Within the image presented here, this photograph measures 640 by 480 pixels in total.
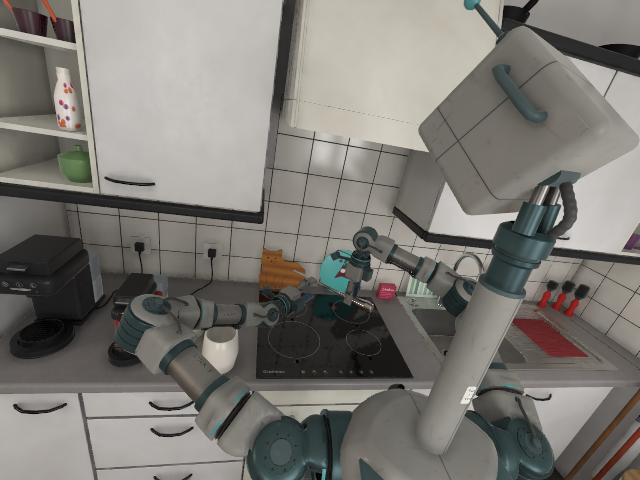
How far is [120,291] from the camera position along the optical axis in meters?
0.940

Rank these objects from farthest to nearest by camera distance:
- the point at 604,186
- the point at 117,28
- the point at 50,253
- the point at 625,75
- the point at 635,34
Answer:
the point at 635,34 > the point at 604,186 > the point at 625,75 > the point at 50,253 > the point at 117,28

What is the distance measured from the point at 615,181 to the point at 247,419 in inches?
62.89

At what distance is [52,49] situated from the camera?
1.021m

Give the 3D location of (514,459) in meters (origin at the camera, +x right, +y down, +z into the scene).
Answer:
(0.344, 0.388, 0.528)

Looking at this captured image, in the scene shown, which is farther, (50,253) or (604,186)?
(604,186)

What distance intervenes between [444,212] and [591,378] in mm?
1038

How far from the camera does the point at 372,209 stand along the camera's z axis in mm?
1470

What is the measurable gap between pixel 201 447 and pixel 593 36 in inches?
92.00

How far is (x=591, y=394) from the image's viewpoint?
4.570 feet

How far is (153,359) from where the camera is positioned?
1.765 feet

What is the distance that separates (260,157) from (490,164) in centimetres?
76.7

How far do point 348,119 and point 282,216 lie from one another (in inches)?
27.39

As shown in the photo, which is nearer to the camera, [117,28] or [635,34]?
[117,28]

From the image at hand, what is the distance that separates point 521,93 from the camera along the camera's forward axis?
263 millimetres

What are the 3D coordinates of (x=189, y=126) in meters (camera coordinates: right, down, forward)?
(-0.387, -0.337, 0.886)

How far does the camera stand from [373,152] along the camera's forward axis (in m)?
1.352

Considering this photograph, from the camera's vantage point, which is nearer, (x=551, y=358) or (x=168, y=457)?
(x=168, y=457)

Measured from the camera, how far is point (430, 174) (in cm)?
119.2

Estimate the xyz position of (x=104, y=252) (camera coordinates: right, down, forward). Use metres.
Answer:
(-0.972, 0.056, 1.348)

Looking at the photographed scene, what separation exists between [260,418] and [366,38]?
91.6 centimetres

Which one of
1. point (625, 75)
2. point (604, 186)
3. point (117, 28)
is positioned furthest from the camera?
point (604, 186)

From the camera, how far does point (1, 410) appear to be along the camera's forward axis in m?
0.901
